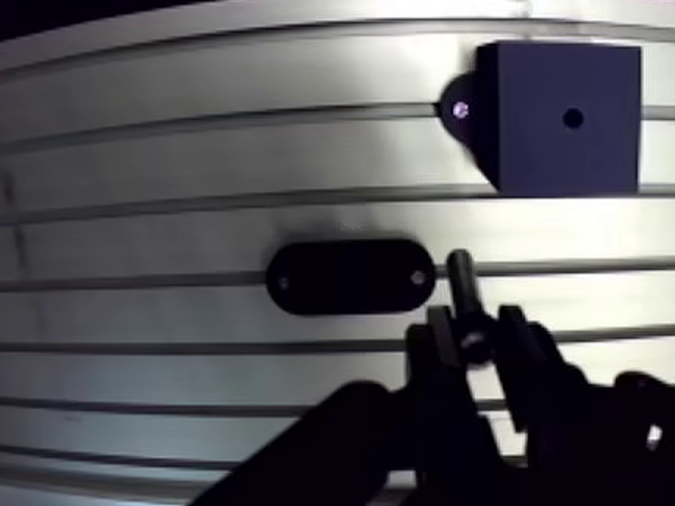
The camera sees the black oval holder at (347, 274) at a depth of 36.0 centimetres.
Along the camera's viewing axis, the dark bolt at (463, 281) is 19.1 centimetres out.
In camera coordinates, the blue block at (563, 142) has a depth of 27.2 centimetres.
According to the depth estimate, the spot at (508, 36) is 32.3 centimetres from the camera.
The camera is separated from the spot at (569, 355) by 38.2 centimetres.
